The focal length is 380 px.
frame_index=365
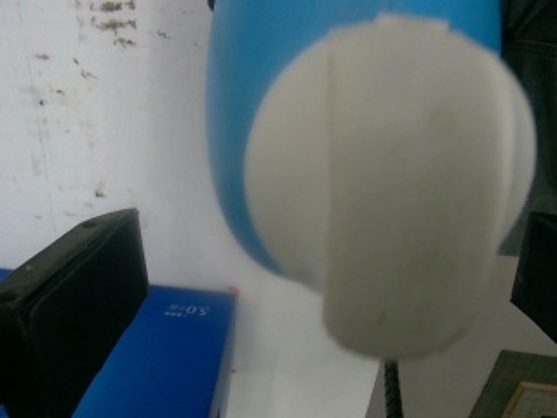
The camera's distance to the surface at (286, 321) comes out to 34.7 cm.
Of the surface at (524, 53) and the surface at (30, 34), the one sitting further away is the surface at (524, 53).
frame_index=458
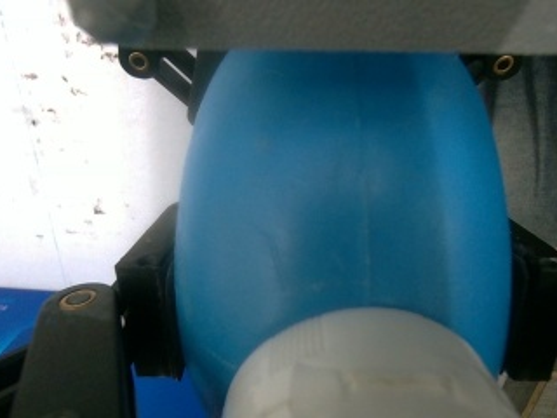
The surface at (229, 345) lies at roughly 6.4 cm from the camera.
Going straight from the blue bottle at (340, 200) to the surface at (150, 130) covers 24.1 cm.
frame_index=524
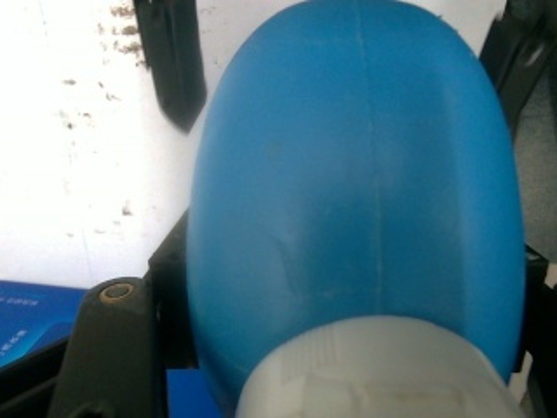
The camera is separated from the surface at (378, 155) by 6.2 cm.
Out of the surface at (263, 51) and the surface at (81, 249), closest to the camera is the surface at (263, 51).
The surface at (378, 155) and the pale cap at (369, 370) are 3.3 cm apart.
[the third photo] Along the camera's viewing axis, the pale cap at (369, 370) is 5.0 cm out.
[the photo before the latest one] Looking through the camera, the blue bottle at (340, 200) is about 6.0 cm away.
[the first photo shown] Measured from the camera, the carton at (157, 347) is 26.8 cm away.
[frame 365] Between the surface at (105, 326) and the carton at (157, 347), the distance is 20.9 cm.
